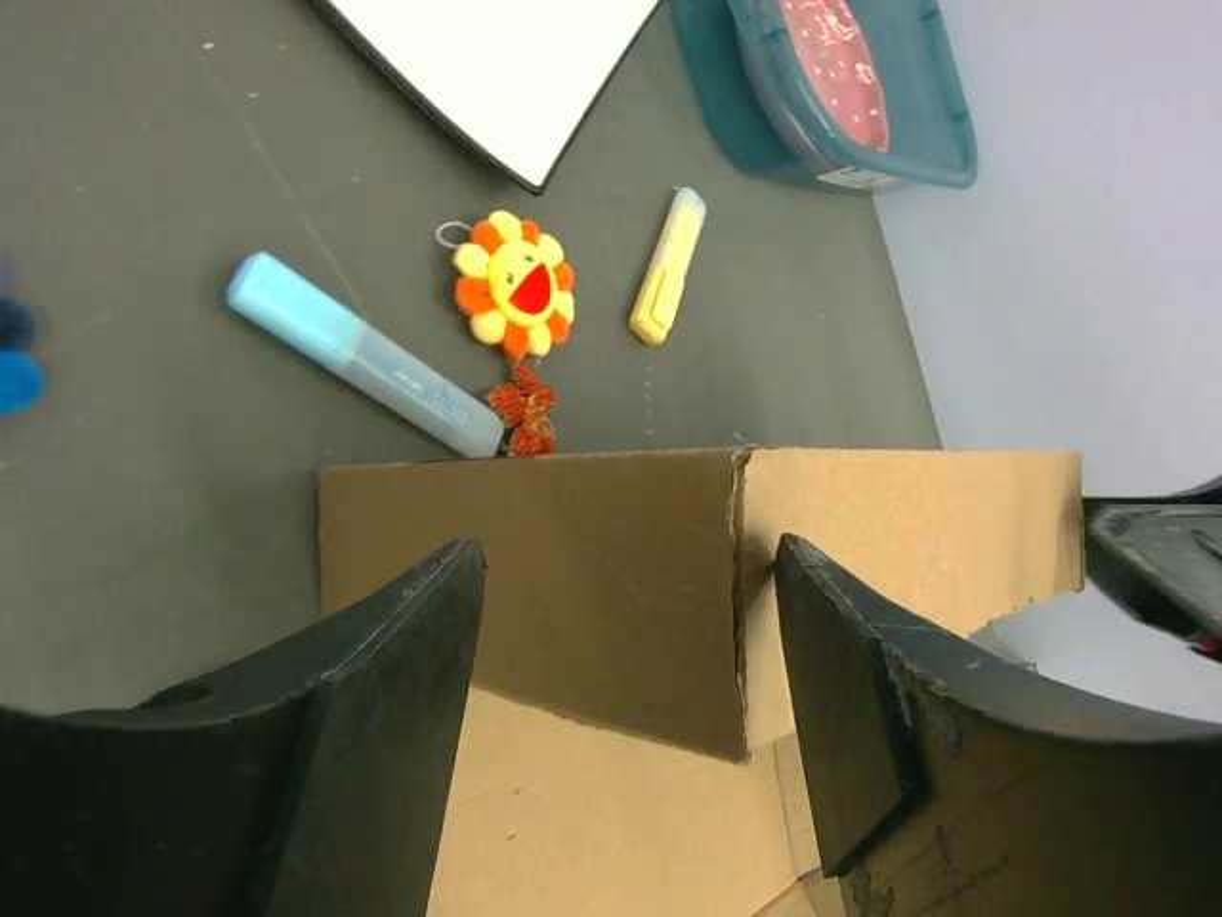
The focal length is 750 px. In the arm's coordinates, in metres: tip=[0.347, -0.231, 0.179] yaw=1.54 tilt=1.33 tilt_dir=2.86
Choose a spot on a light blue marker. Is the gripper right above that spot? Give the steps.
Light blue marker: at (270, 291)
Spot straight below the gripper: (301, 629)
Gap right in the image ≈ -0.036 m
Gap up in the image ≈ 0.110 m
Image right, in the arm's axes = (cos(yaw), sin(yaw)) = (cos(1.54), sin(1.54)) = (0.031, 1.000)
Image up, in the arm's axes = (-sin(yaw), cos(yaw)) = (-1.000, 0.031)
Move = gap right × image right + gap up × image up = -0.036 × (0.031, 1.000) + 0.110 × (-1.000, 0.031) = (-0.111, -0.033) m
Goal = tip + move = (0.347, -0.231) + (-0.111, -0.033) = (0.236, -0.264) m
Distance to move = √((-0.111)² + (-0.033)²) = 0.116 m
Lined up (within 0.02 m)? 0.116 ≥ 0.02, so no
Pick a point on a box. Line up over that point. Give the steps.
Box: at (631, 772)
Spot straight below the gripper: (301, 629)
Gap right in the image ≈ 0.166 m
Gap up in the image ≈ -0.051 m
Image right, in the arm's axes = (cos(yaw), sin(yaw)) = (cos(1.54), sin(1.54)) = (0.031, 1.000)
Image up, in the arm's axes = (-sin(yaw), cos(yaw)) = (-1.000, 0.031)
Move = gap right × image right + gap up × image up = 0.166 × (0.031, 1.000) + (-0.051) × (-1.000, 0.031) = (0.056, 0.164) m
Goal = tip + move = (0.347, -0.231) + (0.056, 0.164) = (0.403, -0.067) m
Distance to move = √(0.056² + 0.164²) = 0.173 m
Lined up already (within 0.02 m)? 0.173 ≥ 0.02, so no
